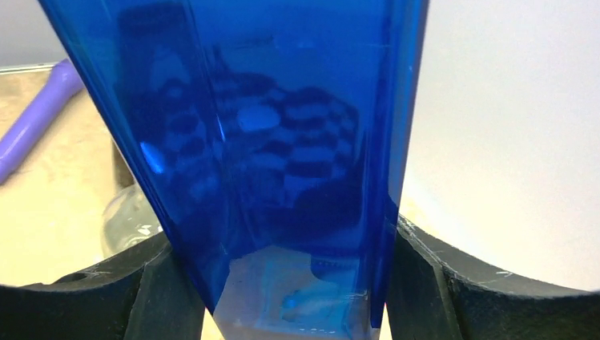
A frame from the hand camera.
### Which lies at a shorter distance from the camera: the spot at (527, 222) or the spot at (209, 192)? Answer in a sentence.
I'd say the spot at (209, 192).

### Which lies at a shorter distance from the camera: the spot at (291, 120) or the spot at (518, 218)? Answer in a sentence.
I'd say the spot at (291, 120).

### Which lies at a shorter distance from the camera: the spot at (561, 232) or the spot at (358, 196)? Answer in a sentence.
I'd say the spot at (358, 196).

